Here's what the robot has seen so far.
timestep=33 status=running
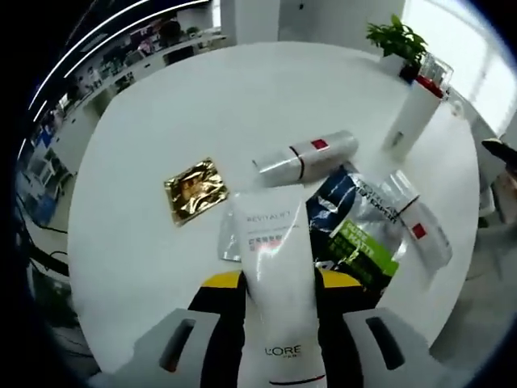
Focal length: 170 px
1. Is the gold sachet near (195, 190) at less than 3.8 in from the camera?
no
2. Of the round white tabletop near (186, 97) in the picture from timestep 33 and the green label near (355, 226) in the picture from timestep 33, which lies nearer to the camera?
Looks like the green label.
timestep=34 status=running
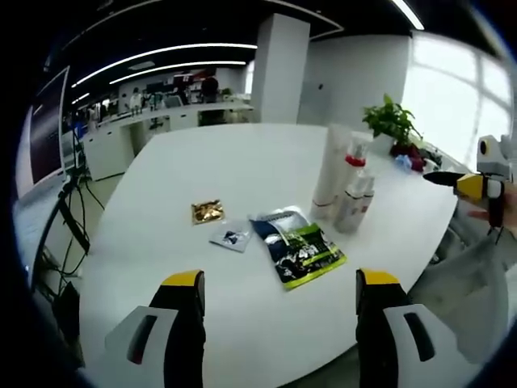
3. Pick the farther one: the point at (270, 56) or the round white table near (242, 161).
That's the point at (270, 56).
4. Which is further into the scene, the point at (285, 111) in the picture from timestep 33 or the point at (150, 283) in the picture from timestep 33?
The point at (285, 111) in the picture from timestep 33 is the more distant one.
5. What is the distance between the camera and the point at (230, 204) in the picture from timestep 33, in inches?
Approximately 6.3 in.
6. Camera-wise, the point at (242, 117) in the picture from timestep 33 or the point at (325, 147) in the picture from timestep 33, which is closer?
That would be the point at (325, 147) in the picture from timestep 33.
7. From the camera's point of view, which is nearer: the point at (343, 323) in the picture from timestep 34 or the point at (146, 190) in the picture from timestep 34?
The point at (343, 323) in the picture from timestep 34 is the nearer one.
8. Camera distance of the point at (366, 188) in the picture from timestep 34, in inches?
10.3 in, roughly.
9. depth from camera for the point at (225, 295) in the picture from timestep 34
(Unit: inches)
Close to 7.6 in.
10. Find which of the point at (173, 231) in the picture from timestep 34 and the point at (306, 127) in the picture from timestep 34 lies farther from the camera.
That would be the point at (306, 127) in the picture from timestep 34.
